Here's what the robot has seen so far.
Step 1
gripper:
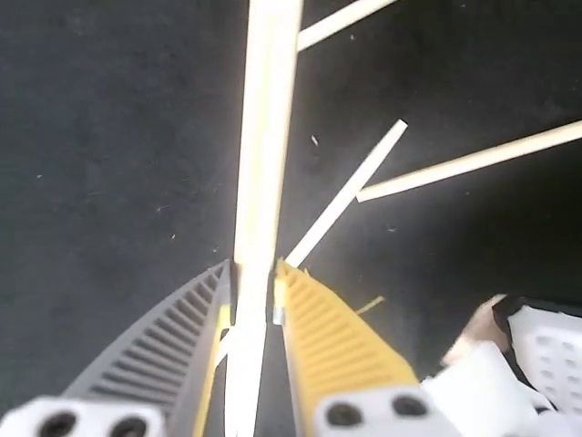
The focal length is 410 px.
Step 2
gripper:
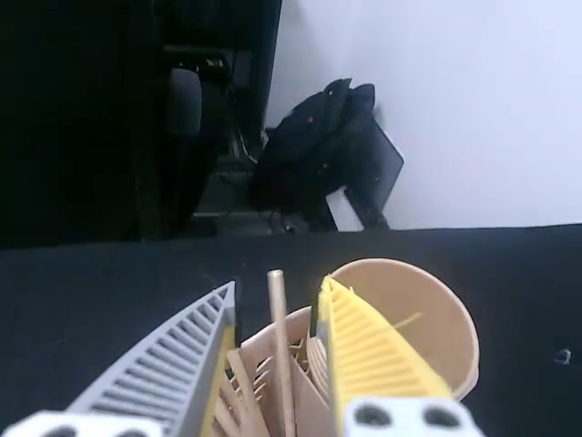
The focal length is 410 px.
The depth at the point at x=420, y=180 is 994 millimetres.
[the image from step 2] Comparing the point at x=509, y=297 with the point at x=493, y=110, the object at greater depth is the point at x=493, y=110.
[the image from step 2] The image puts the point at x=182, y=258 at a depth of 427 millimetres.
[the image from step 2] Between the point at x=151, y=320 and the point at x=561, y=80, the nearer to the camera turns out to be the point at x=151, y=320.
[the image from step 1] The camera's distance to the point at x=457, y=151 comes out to 168 millimetres.
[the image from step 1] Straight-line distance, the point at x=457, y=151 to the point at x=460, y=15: 50 millimetres.
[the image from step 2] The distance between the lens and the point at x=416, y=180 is 1012 millimetres.
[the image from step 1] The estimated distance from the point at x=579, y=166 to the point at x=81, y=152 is 208 millimetres.
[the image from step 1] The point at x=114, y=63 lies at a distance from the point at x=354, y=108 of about 96 millimetres.
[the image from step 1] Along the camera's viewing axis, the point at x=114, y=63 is 162 millimetres out.
